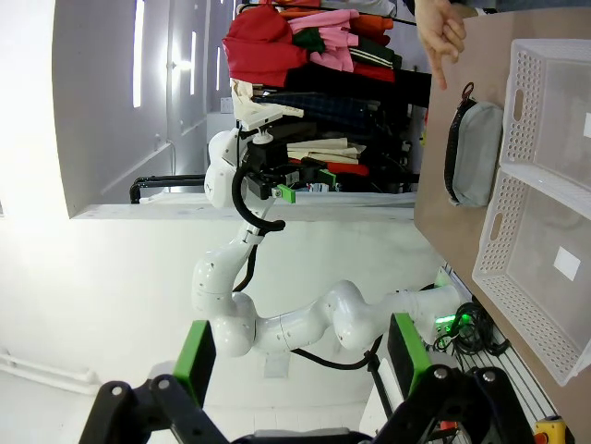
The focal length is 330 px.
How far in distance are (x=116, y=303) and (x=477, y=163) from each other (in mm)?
2385

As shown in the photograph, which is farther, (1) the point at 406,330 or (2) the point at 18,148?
(2) the point at 18,148

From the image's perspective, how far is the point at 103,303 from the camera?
7.074 feet

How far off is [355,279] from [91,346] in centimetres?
222.1

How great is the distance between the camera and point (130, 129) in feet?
9.50

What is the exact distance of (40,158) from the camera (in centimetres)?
168.6

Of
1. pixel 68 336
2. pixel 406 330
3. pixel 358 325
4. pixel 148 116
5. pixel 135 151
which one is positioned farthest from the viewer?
pixel 148 116

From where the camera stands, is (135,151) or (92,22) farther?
(135,151)

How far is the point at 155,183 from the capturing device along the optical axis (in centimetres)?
220.4

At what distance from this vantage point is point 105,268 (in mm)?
2033

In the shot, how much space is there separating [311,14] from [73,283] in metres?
2.38

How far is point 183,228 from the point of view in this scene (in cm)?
194.0

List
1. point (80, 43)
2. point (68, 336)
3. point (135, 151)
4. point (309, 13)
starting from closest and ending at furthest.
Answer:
point (309, 13)
point (80, 43)
point (68, 336)
point (135, 151)

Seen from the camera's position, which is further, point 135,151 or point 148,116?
point 148,116

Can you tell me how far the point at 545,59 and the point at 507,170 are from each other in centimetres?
20.6

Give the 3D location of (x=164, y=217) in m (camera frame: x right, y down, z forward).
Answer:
(-0.801, -0.057, 1.934)

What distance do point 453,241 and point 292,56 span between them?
4.291 ft

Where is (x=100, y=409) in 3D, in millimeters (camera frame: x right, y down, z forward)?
(-68, 63, 89)

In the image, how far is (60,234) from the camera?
1913mm

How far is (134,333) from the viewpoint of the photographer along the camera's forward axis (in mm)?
2279

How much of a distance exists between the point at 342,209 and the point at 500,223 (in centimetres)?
162.1

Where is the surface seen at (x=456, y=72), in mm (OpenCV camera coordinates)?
(382, -369, 681)

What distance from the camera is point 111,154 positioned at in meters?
2.51
